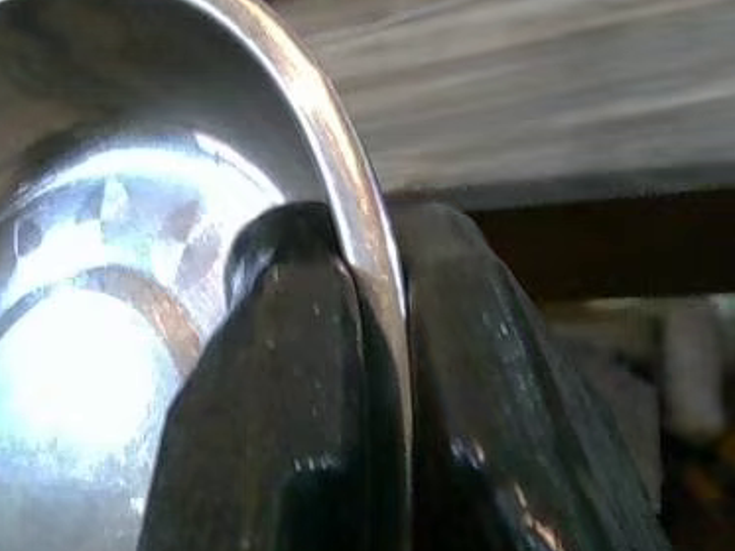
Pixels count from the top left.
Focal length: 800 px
Estimate the camera's range to the spot at pixel 507,16. -> ~0.603 m.
Which is closest to the camera between the spot at pixel 649,203 and the spot at pixel 125,209? -> The spot at pixel 125,209.
How far away does the spot at pixel 422,500 sit from the point where this was shot? -> ~0.070 m.
Where along the depth axis is the spot at pixel 200,368, counting from the camera? -> ~0.071 m.
Roughly how much farther back than the spot at pixel 471,368 is the spot at pixel 424,111? -> ~0.395 m.
dist the spot at pixel 125,209 to the spot at pixel 422,500? -> ~0.100 m.
Length of the straight line joining the spot at pixel 471,368 and the spot at pixel 200,368? -> ~0.024 m.
Find the real distance, not the image one, between the spot at pixel 649,203 and the spot at pixel 507,16. -> ~0.295 m.
